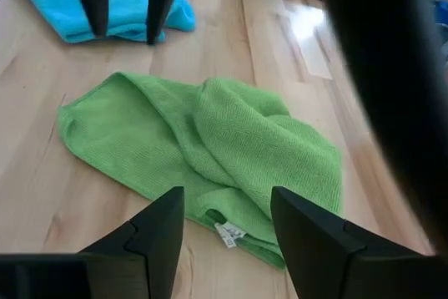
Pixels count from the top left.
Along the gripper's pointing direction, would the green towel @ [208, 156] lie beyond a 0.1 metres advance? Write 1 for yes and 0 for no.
1
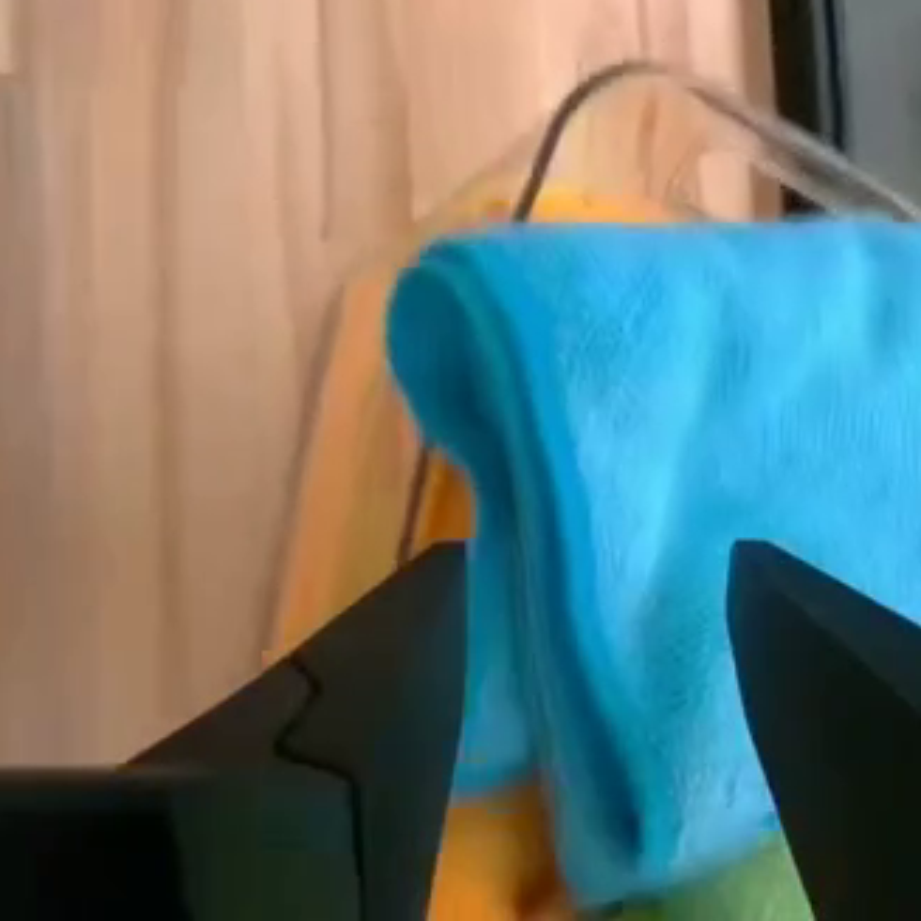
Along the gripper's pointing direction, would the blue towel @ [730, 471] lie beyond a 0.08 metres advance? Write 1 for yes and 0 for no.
0
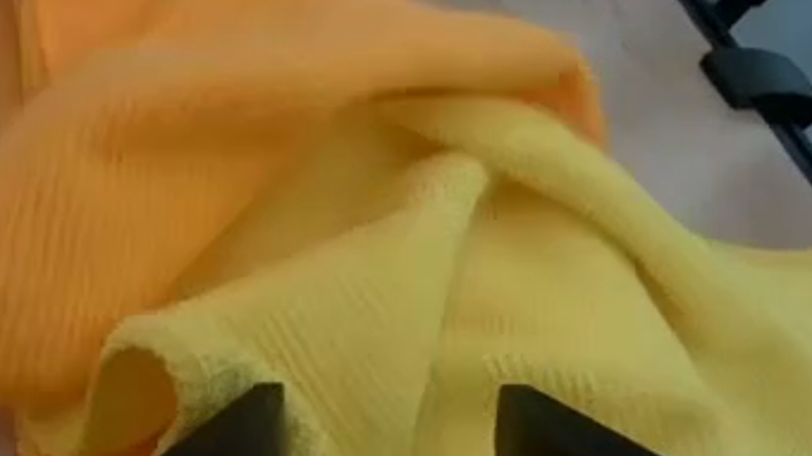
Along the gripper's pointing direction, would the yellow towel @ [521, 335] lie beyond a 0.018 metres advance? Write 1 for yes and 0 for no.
1
